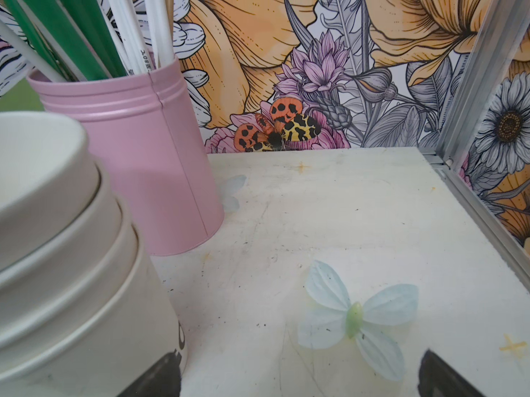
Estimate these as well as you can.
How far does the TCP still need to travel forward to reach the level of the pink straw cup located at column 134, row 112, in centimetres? 12.1 centimetres.
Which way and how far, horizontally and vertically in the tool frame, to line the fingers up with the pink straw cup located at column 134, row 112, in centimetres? Left by 11.8 centimetres; up by 7.8 centimetres.
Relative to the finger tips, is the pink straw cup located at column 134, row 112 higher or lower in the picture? Higher.
